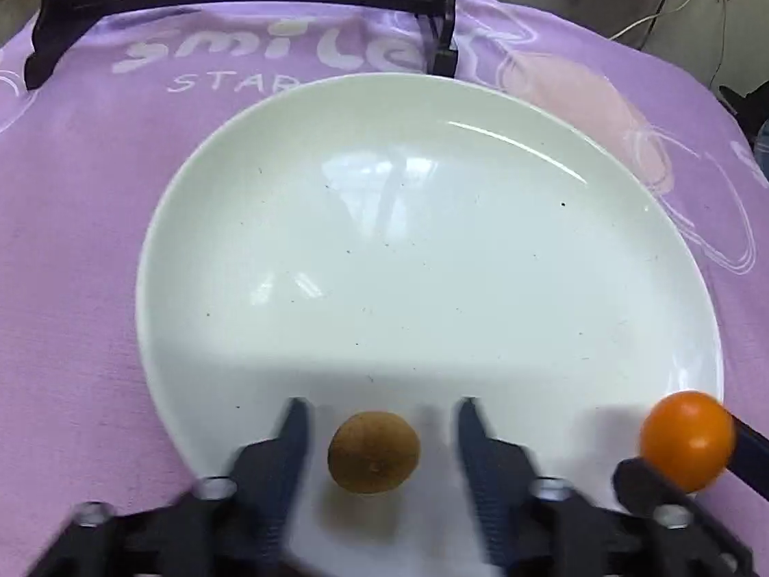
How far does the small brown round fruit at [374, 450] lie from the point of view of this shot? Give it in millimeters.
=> 110 mm.
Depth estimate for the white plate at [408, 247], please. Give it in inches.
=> 7.3 in.
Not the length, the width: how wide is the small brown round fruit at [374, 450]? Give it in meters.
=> 0.025 m.
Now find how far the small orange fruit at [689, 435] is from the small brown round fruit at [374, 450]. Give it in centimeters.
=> 9.7 cm.
